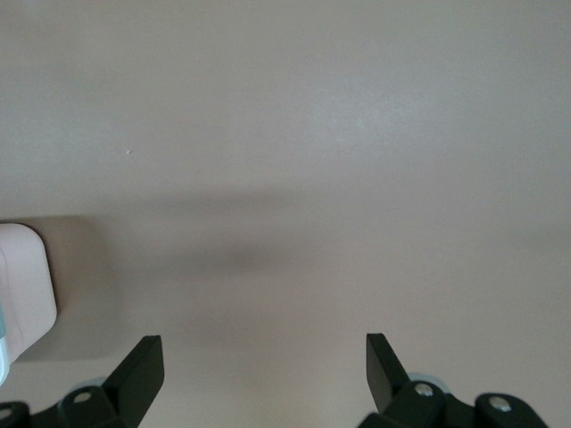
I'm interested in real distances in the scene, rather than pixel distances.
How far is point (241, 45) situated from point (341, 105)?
168mm

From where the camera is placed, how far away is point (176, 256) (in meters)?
0.56

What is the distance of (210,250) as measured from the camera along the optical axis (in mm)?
554

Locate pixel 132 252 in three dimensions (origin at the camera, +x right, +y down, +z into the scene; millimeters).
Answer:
(-253, 61, 562)

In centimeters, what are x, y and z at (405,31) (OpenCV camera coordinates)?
(16.5, -25.8, 48.0)

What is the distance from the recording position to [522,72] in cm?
48.2

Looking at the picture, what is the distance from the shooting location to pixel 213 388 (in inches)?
23.67

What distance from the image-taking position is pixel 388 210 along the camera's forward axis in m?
0.53

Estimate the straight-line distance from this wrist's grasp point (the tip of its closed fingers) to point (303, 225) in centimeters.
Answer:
37.9

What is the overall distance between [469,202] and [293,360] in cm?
38.0

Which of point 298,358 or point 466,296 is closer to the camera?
point 466,296

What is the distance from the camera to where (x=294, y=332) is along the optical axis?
1.881 ft

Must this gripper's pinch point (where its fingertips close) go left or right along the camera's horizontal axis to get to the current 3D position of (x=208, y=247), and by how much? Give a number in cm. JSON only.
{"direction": "left", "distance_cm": 11.6}

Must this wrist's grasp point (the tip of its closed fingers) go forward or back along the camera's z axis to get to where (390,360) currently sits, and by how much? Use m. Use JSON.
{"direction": "back", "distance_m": 0.043}

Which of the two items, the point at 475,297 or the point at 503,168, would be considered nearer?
the point at 503,168

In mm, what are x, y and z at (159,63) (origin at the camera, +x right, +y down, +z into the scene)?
(-189, -223, 504)

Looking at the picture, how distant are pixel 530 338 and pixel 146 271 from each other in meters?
0.64

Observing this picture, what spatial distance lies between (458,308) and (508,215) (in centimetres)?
16.5

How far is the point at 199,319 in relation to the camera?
1.894 ft

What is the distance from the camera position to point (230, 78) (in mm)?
503

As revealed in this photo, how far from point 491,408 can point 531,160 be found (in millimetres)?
526

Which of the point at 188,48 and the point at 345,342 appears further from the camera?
the point at 345,342

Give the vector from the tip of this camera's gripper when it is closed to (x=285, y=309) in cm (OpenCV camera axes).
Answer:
(0.8, 9.5, 40.3)

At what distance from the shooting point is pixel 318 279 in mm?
554

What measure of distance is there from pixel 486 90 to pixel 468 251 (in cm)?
24.0
